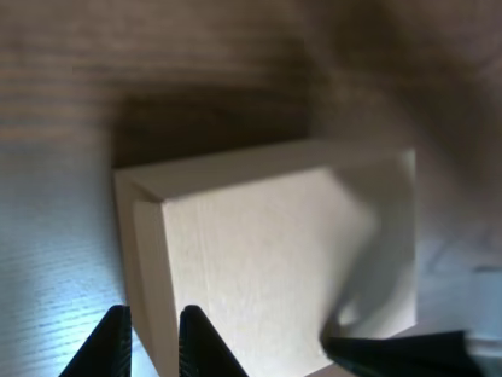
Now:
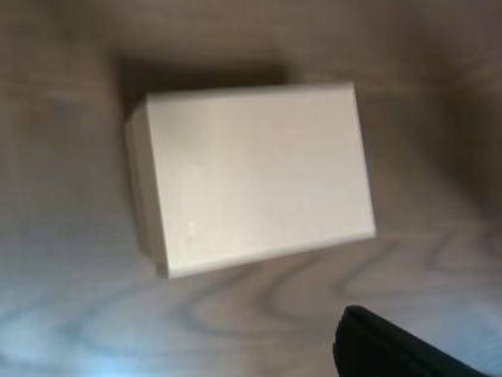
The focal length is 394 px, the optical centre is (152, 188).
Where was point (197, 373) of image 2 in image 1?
out of view
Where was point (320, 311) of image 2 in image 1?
hidden
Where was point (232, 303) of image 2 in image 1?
hidden
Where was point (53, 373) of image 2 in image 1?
out of view
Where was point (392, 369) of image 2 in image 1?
on the gripper
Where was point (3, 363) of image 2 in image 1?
out of view
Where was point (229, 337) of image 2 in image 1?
out of view
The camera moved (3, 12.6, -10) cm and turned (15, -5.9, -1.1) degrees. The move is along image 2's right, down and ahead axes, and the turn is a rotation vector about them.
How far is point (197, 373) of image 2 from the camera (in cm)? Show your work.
In image 1: out of view, so can't triangulate
Estimated depth ≈ 40.8 cm
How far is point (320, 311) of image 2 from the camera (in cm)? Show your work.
In image 1: hidden, so can't triangulate
Estimated depth ≈ 45.3 cm
